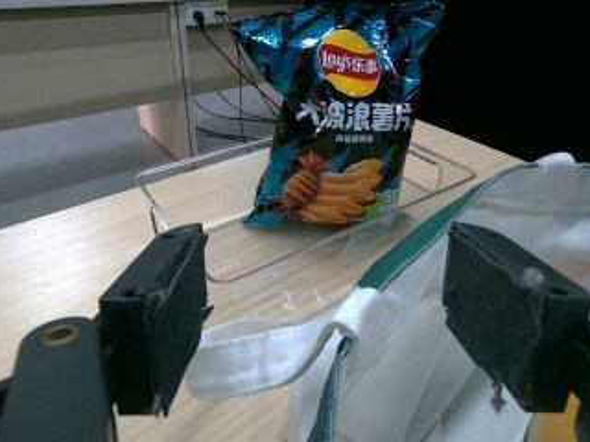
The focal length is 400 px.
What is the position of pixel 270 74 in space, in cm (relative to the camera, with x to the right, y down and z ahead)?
(-1.9, -11.3, 30.8)

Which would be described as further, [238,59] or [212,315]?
[238,59]

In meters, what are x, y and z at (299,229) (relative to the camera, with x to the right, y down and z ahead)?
(0.005, 0.008, 0.403)

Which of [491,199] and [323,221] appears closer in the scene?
[491,199]

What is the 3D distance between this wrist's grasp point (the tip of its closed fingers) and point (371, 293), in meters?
0.045

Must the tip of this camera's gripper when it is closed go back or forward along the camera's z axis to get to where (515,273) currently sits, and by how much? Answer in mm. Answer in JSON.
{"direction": "back", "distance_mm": 42}

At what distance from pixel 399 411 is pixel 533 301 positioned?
0.641 feet

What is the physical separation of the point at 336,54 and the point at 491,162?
0.335 meters

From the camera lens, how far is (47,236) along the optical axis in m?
0.377

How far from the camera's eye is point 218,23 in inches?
58.76

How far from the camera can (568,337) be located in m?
0.065

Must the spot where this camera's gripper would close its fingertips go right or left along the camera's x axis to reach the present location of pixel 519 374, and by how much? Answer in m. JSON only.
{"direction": "right", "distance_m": 0.030}

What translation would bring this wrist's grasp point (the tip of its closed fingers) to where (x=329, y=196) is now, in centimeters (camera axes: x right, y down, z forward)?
(2.0, -3.0, 24.1)

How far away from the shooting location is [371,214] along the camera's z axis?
369 mm

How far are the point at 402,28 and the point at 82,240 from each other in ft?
1.115

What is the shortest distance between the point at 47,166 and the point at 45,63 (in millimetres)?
596

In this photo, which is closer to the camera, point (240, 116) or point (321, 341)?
point (321, 341)

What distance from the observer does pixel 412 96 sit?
1.102 feet

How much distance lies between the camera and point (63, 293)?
32.1cm

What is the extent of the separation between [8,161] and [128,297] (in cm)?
205.4

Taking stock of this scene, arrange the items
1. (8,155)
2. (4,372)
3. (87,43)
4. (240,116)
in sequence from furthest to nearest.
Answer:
(240,116) > (8,155) > (87,43) > (4,372)

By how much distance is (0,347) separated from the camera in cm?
27.7

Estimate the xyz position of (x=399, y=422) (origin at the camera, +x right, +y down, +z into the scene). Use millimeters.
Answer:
(60, 115, 228)

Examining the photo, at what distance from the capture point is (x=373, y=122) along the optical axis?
1.066 ft

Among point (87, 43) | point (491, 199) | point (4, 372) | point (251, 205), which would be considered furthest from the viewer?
point (87, 43)

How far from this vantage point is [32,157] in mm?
1752

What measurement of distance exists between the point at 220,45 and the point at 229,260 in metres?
1.398
